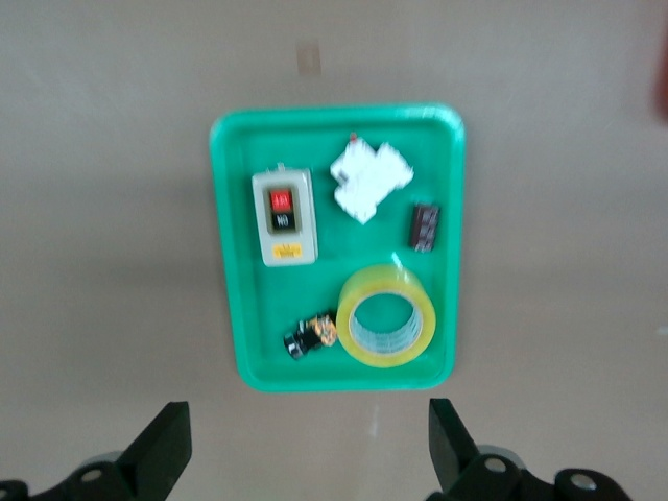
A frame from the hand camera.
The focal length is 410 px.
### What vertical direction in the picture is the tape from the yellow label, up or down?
down

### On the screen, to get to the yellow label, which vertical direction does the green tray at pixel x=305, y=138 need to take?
down

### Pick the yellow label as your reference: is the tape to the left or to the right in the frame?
right

